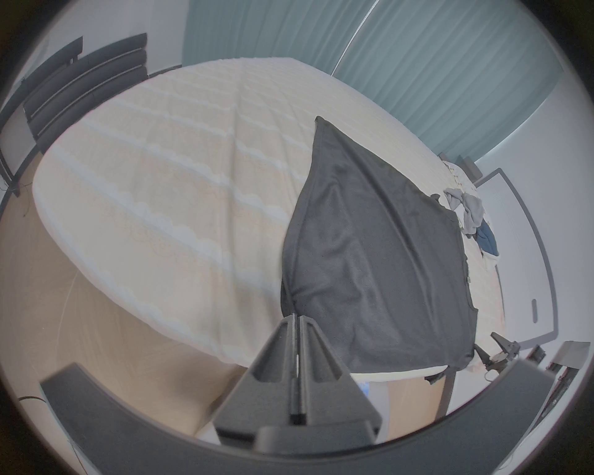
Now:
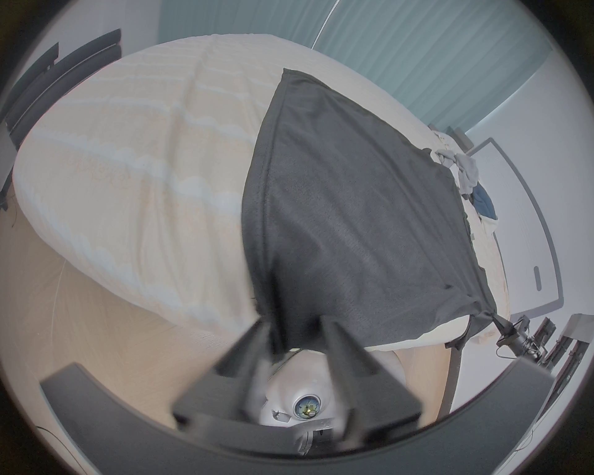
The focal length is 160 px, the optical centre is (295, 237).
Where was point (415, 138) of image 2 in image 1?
[425, 180]
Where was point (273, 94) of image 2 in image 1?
[305, 159]
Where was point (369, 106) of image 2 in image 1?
[386, 153]
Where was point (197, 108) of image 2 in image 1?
[242, 180]
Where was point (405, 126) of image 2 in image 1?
[417, 168]
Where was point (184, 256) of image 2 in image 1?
[250, 328]
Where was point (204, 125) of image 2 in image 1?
[251, 205]
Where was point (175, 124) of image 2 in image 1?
[226, 202]
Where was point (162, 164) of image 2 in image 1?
[223, 250]
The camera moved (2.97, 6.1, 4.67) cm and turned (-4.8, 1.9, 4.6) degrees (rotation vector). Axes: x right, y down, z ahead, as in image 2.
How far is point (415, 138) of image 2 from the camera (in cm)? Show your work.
Match in image 1: (425, 180)
Lens distortion: too large to triangulate
Depth by eye: about 41.9 cm
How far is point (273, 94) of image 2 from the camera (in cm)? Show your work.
Match in image 1: (305, 159)
Lens distortion: too large to triangulate
Depth by eye: about 18.1 cm
